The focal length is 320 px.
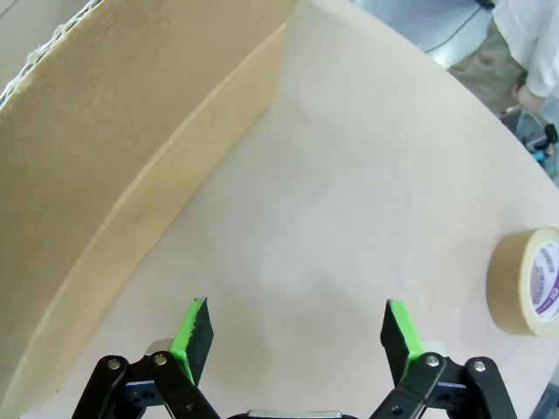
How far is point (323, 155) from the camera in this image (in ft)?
0.892

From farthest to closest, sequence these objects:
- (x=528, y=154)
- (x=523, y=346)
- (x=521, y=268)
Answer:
(x=528, y=154)
(x=523, y=346)
(x=521, y=268)

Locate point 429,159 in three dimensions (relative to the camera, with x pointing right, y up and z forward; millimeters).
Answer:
(146, 56, 284)

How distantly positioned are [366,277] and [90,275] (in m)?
0.209

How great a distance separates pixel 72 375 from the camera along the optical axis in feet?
0.701

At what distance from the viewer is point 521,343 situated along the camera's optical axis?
0.866 feet

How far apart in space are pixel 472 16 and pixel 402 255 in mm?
2204

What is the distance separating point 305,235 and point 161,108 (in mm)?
165

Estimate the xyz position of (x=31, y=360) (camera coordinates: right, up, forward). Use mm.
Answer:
(-151, -87, 135)

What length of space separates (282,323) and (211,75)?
18.9cm

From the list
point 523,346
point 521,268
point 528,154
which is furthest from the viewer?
point 528,154

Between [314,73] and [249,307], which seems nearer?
[249,307]

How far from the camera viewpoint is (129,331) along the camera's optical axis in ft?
0.751

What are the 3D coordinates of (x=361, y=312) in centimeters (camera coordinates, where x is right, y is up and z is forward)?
(6.8, -8.0, 25.3)

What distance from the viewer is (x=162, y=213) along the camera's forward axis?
211mm

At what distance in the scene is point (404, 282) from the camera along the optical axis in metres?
0.261

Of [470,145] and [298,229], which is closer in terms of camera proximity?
[298,229]

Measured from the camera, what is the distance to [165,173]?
0.566 feet

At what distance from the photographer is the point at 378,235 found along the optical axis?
0.266 meters

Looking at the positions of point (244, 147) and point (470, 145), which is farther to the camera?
point (470, 145)

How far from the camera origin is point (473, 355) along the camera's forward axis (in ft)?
0.840

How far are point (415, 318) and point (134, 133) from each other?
26.0cm

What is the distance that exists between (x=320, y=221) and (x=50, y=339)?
22.2 cm
